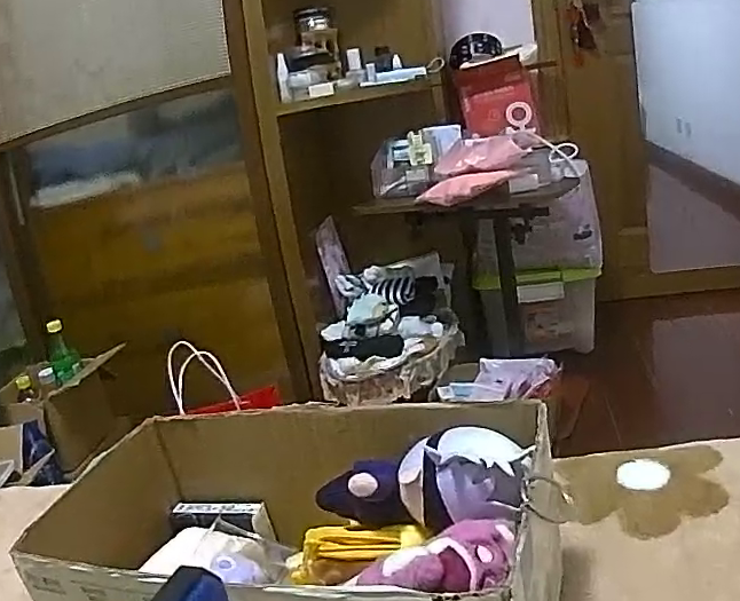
The distance from the camera to pixel <385, 175> comes out to 1.39 m.
The distance from the camera to pixel <261, 49> comes out to 1.31 m.
The distance from the camera to pixel <164, 398> comes out to 1.66 m.
The distance from the camera to pixel <281, 178> comes out to 1.38 m.
The distance from the camera to pixel <450, 376> comes out to 1.41 m.
The distance from the camera to pixel <348, 212> comes out to 1.63 m.
The scene depth at pixel <211, 561> is 0.35 m.
